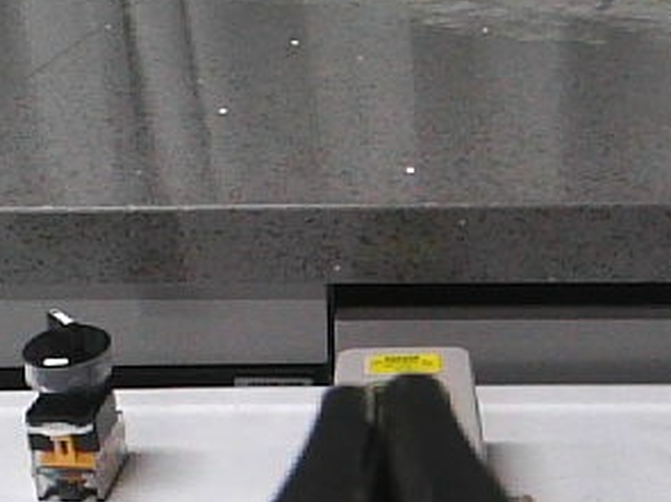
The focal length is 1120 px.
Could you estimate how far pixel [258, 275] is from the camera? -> roughly 52.9 cm
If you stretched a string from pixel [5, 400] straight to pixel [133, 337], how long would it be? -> roughly 6.7 cm
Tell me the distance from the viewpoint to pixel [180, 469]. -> roughly 49.7 cm
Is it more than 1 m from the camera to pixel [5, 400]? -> nope
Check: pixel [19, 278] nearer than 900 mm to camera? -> yep
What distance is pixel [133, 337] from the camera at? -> roughly 55.7 cm
